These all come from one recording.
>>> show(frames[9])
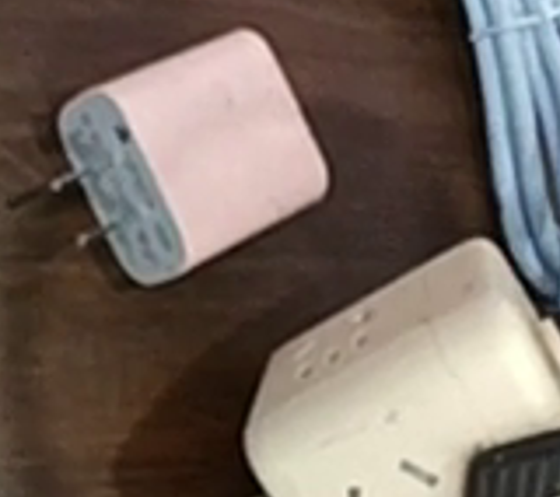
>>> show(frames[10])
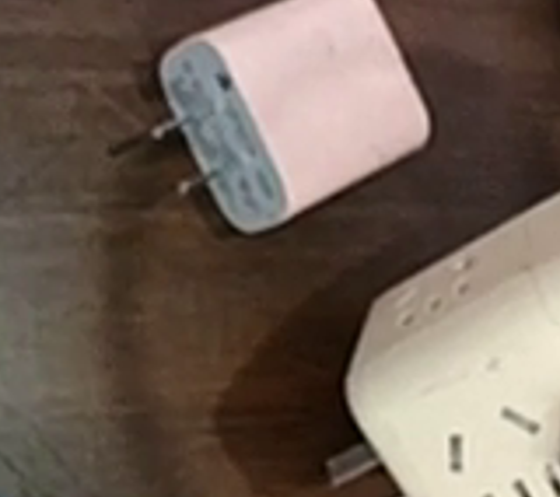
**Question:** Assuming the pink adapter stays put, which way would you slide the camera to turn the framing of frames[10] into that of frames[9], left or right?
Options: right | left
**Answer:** right

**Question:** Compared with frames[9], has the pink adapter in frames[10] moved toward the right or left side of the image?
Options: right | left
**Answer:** right

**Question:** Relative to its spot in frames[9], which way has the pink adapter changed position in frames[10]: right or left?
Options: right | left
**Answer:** right

